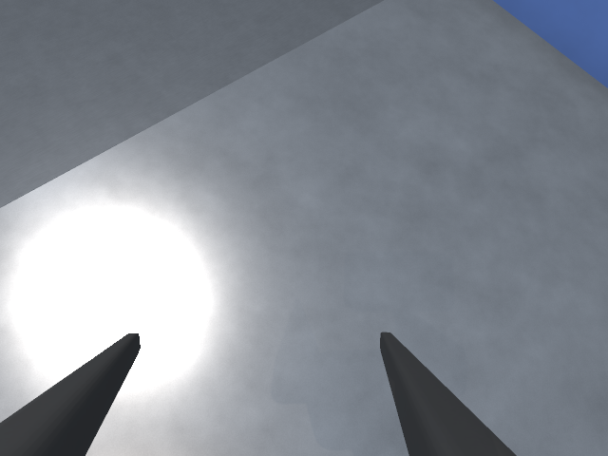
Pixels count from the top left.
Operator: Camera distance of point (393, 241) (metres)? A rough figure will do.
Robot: 0.44m
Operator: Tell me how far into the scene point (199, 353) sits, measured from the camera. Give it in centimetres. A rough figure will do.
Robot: 37cm
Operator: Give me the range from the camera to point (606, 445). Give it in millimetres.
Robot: 388mm
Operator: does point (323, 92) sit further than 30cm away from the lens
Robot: yes
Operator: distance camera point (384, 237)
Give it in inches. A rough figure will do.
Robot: 18in
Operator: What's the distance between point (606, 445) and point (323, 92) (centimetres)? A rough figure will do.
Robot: 42cm
